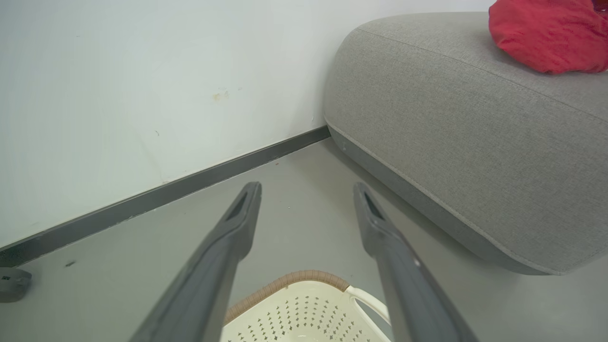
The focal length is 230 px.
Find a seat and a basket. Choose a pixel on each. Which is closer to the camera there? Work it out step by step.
Seat: at (451, 119), depth ≈ 35.1 cm
Basket: at (304, 309), depth ≈ 30.7 cm
Depths: 30.7 < 35.1
Closer to the camera: basket
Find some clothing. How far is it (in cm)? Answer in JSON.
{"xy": [546, 38], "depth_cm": 27.0}
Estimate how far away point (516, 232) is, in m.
0.33
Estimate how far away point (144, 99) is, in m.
0.38
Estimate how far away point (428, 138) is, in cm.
38.9
